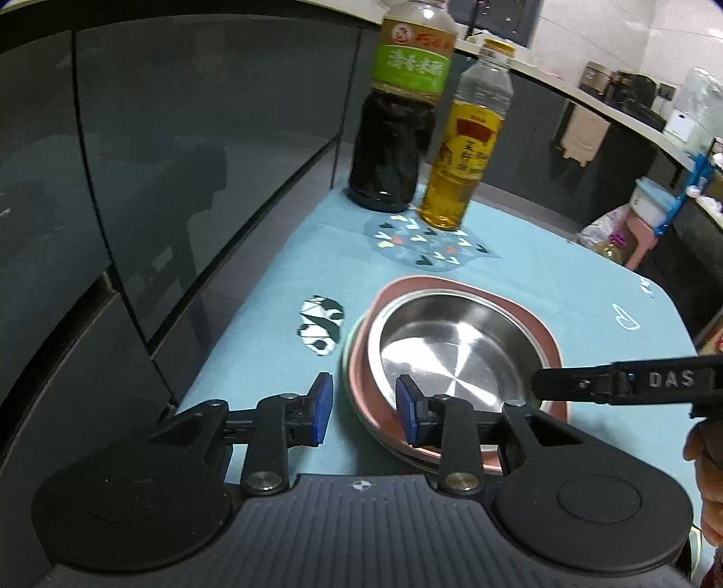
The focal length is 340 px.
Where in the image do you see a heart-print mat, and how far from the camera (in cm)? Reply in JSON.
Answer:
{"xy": [425, 244], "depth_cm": 34.2}

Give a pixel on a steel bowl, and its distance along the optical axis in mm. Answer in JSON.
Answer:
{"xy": [457, 348], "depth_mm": 210}

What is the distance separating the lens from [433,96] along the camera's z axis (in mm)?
279

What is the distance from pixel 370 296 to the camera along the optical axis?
273mm

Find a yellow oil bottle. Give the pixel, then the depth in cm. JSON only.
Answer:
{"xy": [466, 145], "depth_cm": 29.8}

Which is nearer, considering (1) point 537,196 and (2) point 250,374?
(2) point 250,374

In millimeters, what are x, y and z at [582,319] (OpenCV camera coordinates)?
(238, 18, 310)

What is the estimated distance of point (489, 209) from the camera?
433 millimetres

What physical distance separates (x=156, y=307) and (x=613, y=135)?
1.880m

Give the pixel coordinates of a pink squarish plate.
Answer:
[538,326]

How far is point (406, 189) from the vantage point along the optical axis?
35.4 centimetres

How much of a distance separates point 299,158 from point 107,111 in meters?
0.466

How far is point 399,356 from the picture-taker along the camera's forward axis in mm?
198

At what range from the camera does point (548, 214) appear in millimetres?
1587

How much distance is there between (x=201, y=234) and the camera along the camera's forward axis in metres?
0.354

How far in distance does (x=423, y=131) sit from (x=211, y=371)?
11.47 inches

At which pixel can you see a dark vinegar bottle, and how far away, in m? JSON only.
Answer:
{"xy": [398, 118], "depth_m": 0.296}

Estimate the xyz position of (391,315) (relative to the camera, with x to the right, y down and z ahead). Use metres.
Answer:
(0.017, 0.007, 0.190)

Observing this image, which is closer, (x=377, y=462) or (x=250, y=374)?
(x=377, y=462)

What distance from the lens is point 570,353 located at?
0.271m

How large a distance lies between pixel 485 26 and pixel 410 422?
225.6 cm

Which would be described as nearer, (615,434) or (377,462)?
(377,462)
